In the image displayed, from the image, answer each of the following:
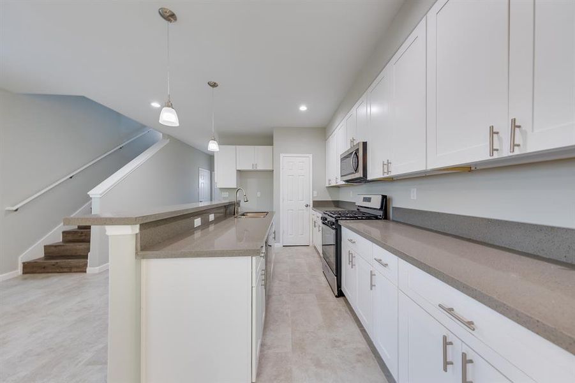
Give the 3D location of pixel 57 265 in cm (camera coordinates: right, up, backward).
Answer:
(-360, -115, -324)

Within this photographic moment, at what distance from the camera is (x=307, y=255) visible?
409cm

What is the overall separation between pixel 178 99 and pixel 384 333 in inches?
161

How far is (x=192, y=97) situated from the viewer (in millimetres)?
3402

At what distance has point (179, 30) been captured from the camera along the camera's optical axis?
1.99m

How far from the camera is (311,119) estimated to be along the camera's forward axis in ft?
14.1

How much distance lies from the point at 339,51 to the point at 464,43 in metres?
1.49

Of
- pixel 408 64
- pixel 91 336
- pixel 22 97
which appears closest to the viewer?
pixel 408 64

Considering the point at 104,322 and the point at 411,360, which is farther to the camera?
the point at 104,322

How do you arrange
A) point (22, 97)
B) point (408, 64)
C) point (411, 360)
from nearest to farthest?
point (411, 360) → point (408, 64) → point (22, 97)

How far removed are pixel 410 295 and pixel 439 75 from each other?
50.1 inches

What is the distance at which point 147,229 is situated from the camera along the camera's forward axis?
1282mm

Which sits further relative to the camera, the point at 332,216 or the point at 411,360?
the point at 332,216

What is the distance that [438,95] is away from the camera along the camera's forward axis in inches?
49.3

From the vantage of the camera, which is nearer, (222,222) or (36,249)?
(222,222)

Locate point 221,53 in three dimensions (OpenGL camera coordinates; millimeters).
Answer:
(-737, 1542, -2320)

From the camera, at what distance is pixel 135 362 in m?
1.18

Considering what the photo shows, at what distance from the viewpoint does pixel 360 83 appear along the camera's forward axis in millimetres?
2656

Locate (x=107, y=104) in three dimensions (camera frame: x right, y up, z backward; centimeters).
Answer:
(-319, 154, -367)

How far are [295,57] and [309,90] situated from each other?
0.80m

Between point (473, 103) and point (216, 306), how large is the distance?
1.76 meters

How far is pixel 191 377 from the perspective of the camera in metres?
1.23

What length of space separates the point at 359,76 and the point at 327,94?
655 mm
